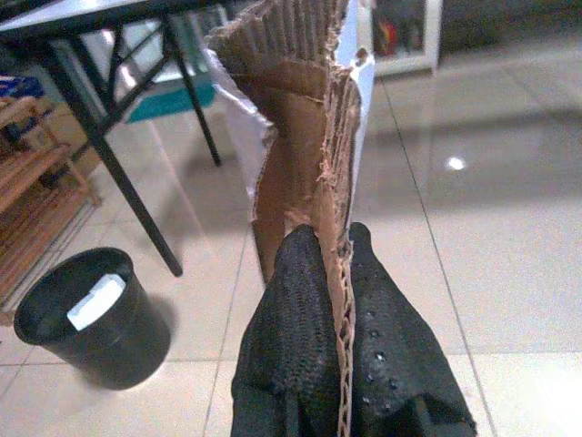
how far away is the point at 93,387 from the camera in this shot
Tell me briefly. 85.1 cm or so.
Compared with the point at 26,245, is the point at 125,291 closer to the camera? yes
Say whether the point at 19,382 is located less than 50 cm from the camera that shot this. no
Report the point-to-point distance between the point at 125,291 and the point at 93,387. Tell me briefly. Approximately 28.9 cm.
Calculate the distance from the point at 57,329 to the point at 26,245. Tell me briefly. Roughly 55.9 cm in a straight line.
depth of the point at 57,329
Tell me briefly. I'd estimate 80.9 cm.
